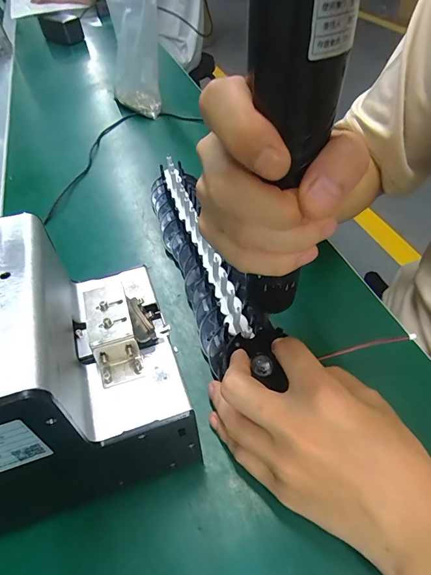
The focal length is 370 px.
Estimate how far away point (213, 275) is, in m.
0.351
